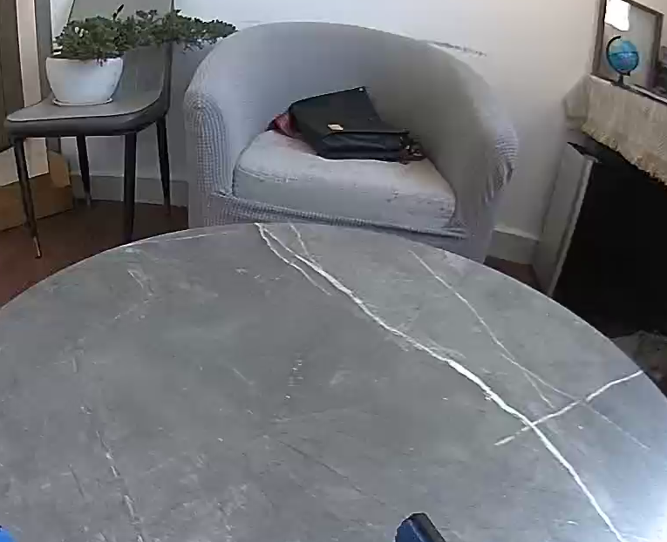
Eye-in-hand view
Measured from the camera, is pixel <189, 439> farther than pixel <357, 224>? -> no
Estimate depth: pixel <275, 216>. (in cm) -> 115.3 centimeters
distance camera pixel <268, 381>
(in cm) -> 28.6 centimeters
